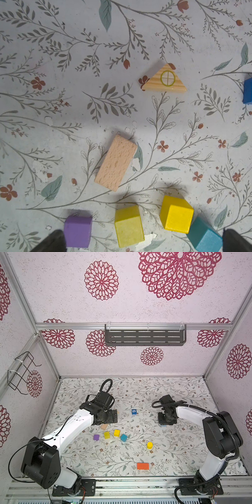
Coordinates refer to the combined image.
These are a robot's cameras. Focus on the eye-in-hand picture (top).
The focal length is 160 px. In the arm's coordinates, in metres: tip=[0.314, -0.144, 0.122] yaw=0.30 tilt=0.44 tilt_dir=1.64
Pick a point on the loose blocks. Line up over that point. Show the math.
Loose blocks: at (176, 214)
Where the gripper would land: (134, 182)
Error right in the picture ≈ 0.046 m
Error up in the picture ≈ -0.029 m
Picture right, in the arm's axes = (cos(yaw), sin(yaw)) = (cos(0.30), sin(0.30)) = (0.955, 0.296)
Picture up, in the arm's axes = (-sin(yaw), cos(yaw)) = (-0.296, 0.955)
Move = error right * picture right + error up * picture up = 0.046 * (0.955, 0.296) + (-0.029) * (-0.296, 0.955) = (0.053, -0.014) m
New position = tip + move = (0.314, -0.144) + (0.053, -0.014) = (0.367, -0.158) m
Length of the move = sqrt(0.053^2 + (-0.014)^2) = 0.055 m
Already lined up (within 0.02 m)? 0.055 >= 0.02, so no
